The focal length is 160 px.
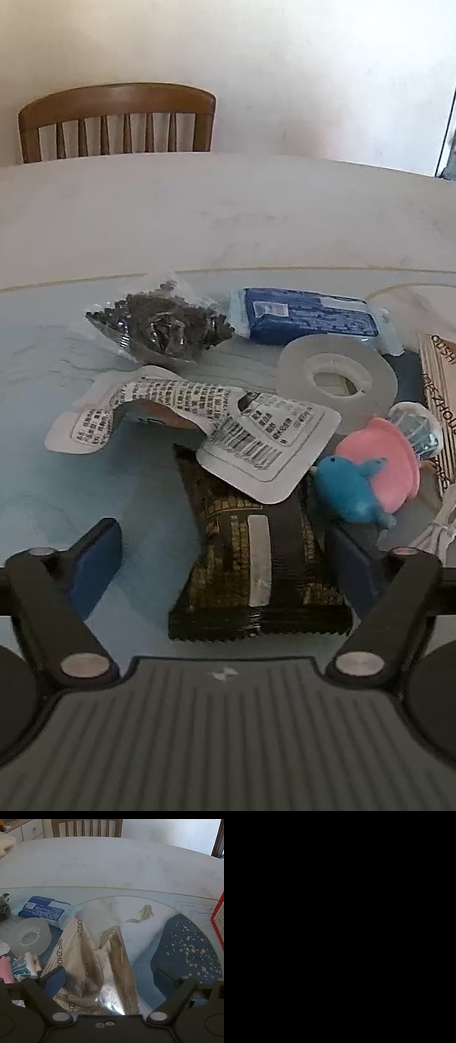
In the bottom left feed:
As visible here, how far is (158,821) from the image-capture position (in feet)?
2.92

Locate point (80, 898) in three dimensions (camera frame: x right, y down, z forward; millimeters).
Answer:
(-49, -51, 252)

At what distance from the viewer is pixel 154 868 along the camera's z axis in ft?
1.10

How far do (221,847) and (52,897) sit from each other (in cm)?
309.5

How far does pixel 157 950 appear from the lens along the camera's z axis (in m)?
0.20

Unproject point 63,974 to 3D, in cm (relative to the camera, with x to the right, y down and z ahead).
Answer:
(-3.7, 3.3, 11.9)

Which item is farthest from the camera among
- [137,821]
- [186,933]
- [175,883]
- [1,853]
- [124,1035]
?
[137,821]

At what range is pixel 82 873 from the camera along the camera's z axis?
0.30 metres

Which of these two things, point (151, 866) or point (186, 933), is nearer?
point (186, 933)

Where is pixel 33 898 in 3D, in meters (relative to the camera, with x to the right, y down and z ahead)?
(-0.119, -0.049, 0.229)

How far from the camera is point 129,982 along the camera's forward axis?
0.396 ft

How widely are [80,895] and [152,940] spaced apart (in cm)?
13.3

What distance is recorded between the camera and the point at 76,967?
0.13 m

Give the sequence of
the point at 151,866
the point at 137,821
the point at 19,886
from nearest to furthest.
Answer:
the point at 19,886, the point at 151,866, the point at 137,821

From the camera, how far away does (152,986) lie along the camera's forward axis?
163 millimetres

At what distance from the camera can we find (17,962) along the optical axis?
146 mm

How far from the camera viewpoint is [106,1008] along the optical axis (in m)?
0.12

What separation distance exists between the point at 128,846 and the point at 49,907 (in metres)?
0.31

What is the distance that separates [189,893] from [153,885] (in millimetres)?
72

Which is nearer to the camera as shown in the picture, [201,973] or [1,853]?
[201,973]

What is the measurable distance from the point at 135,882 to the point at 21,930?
0.21 metres

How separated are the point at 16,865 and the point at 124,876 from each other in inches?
10.60

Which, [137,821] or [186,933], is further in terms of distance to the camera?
[137,821]
